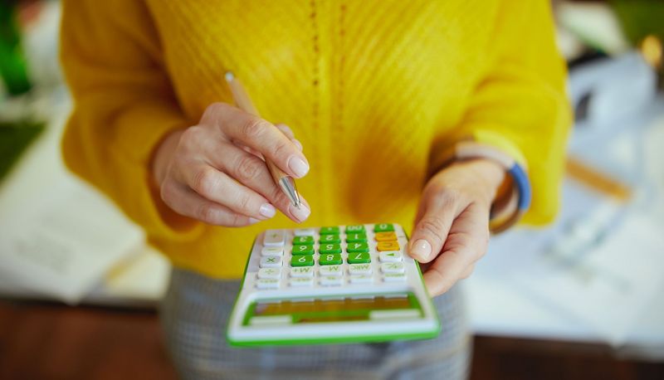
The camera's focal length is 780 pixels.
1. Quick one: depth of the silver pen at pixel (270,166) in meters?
Approx. 0.461m.
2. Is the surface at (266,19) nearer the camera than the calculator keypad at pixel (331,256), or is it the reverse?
The calculator keypad at pixel (331,256).
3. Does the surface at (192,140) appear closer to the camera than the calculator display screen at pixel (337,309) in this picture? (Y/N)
N.
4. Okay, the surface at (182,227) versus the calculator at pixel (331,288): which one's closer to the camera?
The calculator at pixel (331,288).
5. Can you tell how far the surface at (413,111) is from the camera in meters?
Approx. 0.559m.
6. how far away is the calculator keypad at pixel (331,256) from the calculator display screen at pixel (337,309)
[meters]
Approx. 0.045m.
